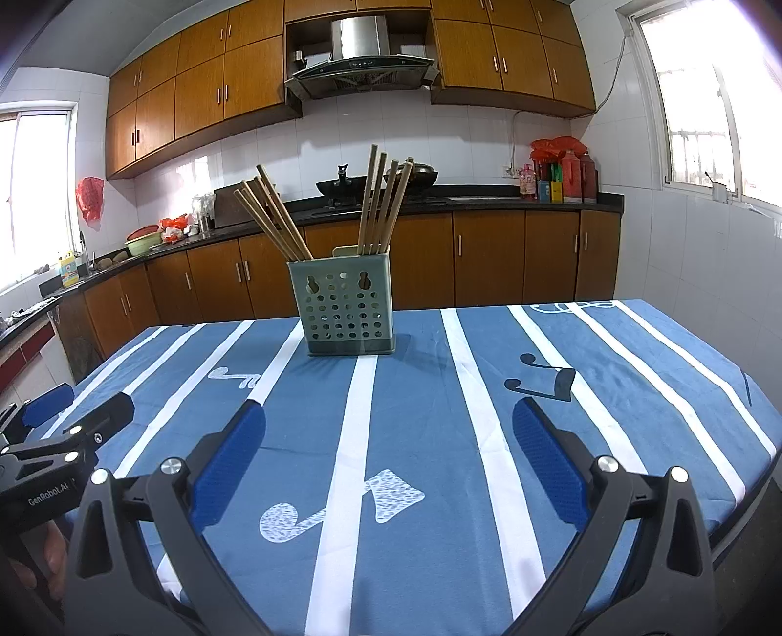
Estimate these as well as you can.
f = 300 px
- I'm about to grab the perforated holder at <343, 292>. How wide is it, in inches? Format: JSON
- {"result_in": 5.1}
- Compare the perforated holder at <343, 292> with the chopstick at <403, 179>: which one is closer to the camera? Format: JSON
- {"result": "chopstick"}
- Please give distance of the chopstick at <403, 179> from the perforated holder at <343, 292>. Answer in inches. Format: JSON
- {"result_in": 6.5}
